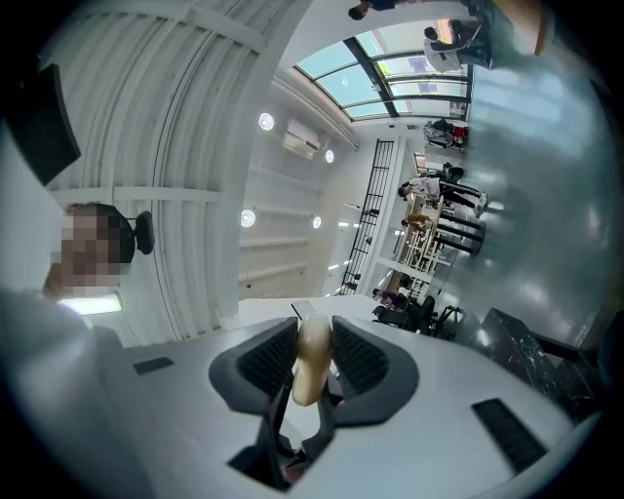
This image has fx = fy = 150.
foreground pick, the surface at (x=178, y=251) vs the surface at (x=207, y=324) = surface at (x=178, y=251)
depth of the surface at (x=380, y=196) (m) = 6.10
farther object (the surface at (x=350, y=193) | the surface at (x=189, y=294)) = surface at (x=350, y=193)
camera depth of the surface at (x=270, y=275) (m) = 7.11
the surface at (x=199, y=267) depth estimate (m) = 1.56
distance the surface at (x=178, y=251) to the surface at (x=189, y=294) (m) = 0.62
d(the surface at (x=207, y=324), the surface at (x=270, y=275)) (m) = 5.31
